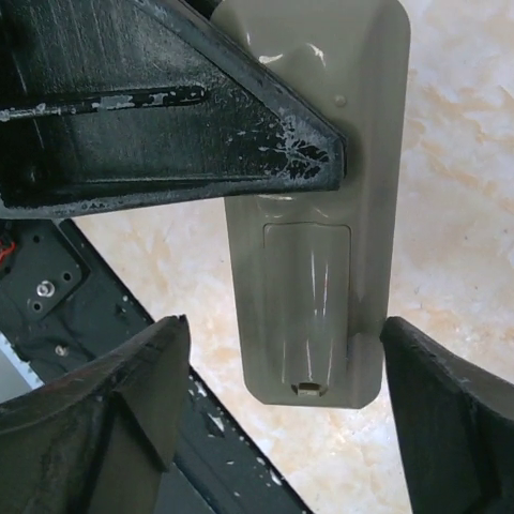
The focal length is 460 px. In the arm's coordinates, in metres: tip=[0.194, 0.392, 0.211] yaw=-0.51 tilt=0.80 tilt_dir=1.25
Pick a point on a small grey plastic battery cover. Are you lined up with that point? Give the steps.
Small grey plastic battery cover: pixel (310, 238)
Going straight down, the gripper lands at: (283, 323)
Error right in the picture ≈ 0.011 m
Error up in the picture ≈ 0.028 m
Picture right, in the arm's axes = (cos(yaw), sin(yaw)) = (cos(-0.51), sin(-0.51)) = (0.873, -0.488)
Picture up, in the arm's axes = (-sin(yaw), cos(yaw)) = (0.488, 0.873)
Move = error right · picture right + error up · picture up = 0.011 · (0.873, -0.488) + 0.028 · (0.488, 0.873) = (0.023, 0.019) m
Target = tip + move = (0.194, 0.392) + (0.023, 0.019) = (0.217, 0.411) m
Distance to move = √(0.023² + 0.019²) = 0.030 m
Lined up (within 0.02 m)? 0.030 ≥ 0.02, so no
